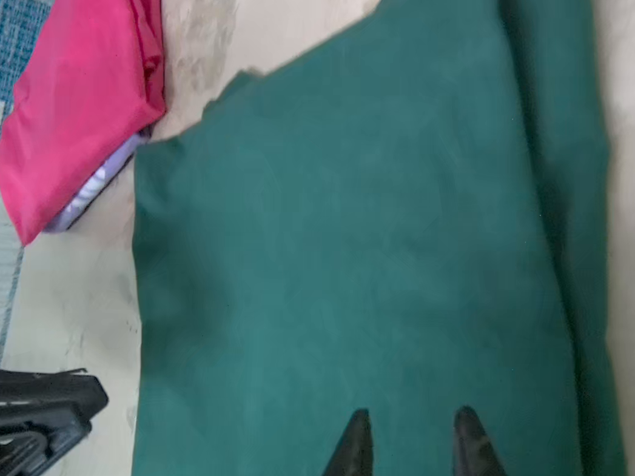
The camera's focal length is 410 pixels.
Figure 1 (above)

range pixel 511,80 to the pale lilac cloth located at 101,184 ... 395 millimetres.
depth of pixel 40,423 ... 197 millimetres.
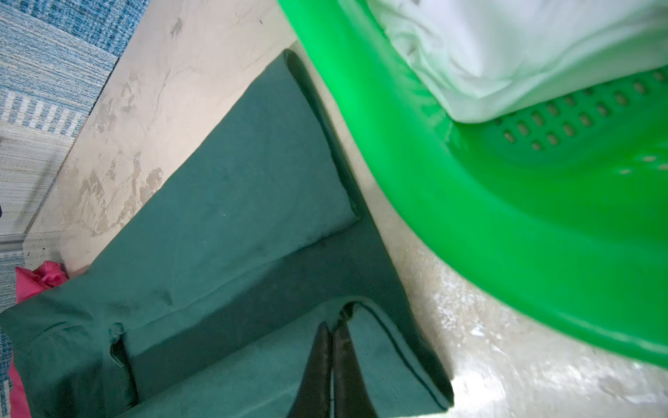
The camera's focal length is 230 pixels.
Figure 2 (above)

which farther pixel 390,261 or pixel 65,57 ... Pixel 65,57.
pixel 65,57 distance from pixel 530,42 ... 524 millimetres.
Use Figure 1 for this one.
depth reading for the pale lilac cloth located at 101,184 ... 426 millimetres.
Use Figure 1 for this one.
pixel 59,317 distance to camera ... 489 millimetres.
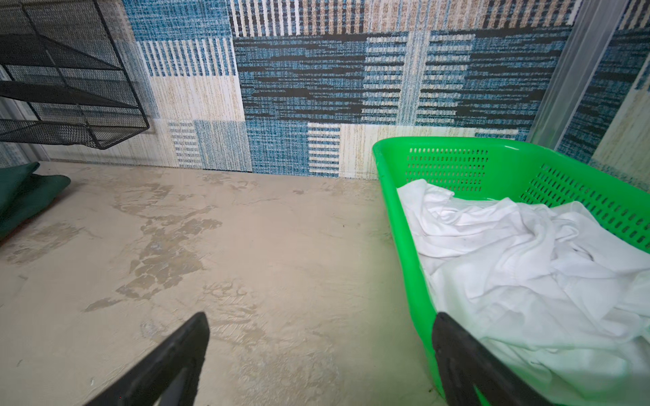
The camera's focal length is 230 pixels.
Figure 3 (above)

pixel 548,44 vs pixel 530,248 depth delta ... 124 millimetres.
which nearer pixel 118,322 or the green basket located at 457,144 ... Pixel 118,322.
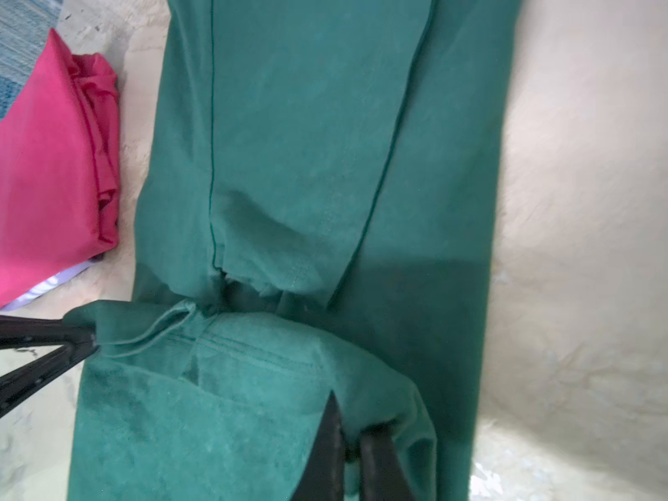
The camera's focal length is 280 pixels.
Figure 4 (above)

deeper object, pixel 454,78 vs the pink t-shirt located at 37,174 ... The pink t-shirt located at 37,174.
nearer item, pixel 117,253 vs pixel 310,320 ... Pixel 310,320.
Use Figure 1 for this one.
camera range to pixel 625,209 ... 109 millimetres.
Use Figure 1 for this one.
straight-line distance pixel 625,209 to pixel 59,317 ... 518 millimetres.
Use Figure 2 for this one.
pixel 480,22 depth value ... 95 millimetres.
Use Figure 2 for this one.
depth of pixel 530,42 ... 84 millimetres.
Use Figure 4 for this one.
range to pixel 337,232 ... 140 millimetres.
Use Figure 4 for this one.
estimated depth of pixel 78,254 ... 262 millimetres.
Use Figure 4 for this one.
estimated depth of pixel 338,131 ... 149 millimetres.
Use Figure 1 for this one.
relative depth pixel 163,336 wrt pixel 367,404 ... 110 millimetres.
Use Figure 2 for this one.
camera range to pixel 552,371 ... 116 millimetres.
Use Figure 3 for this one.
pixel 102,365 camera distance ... 198 millimetres.
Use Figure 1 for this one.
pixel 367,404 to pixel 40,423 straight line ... 131 millimetres.
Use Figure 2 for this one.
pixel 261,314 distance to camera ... 194 millimetres.
